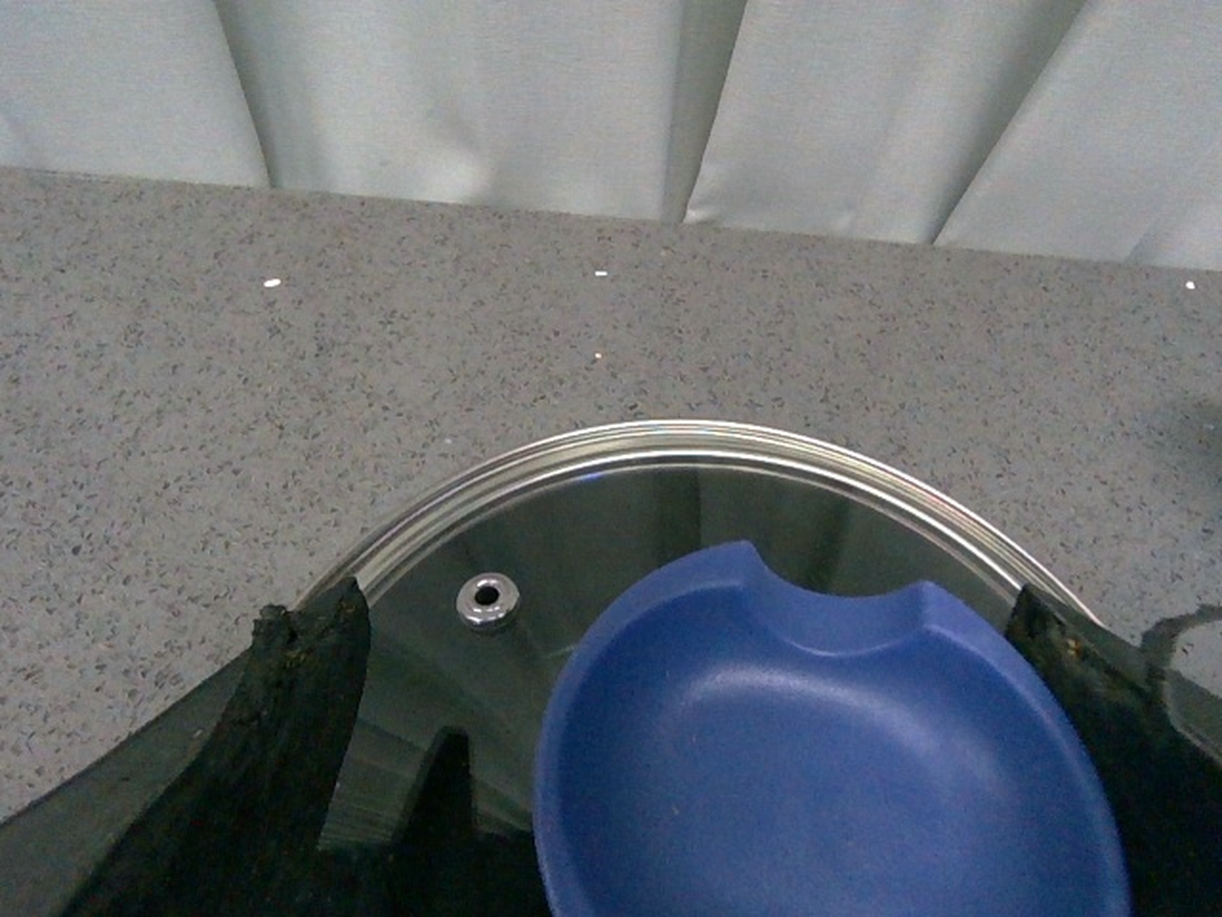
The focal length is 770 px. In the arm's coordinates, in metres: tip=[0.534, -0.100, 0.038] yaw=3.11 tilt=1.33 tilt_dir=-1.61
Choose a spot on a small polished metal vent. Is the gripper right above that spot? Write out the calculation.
Small polished metal vent: pixel (485, 600)
Going straight down, the gripper lands at: (688, 608)
Offset right in the image ≈ -0.034 m
Offset up in the image ≈ 0.039 m
Image right, in the arm's axes = (cos(yaw), sin(yaw)) = (cos(3.11), sin(3.11)) = (-1.000, 0.032)
Image up, in the arm's axes = (-sin(yaw), cos(yaw)) = (-0.032, -1.000)
Move = offset right × image right + offset up × image up = -0.034 × (-1.000, 0.032) + 0.039 × (-0.032, -1.000) = (0.033, -0.040) m
Goal = tip + move = (0.534, -0.100) + (0.033, -0.040) = (0.567, -0.140) m
Length of the move = √(0.033² + (-0.040)²) = 0.052 m
Lined up (within 0.02 m)? 0.052 ≥ 0.02, so no
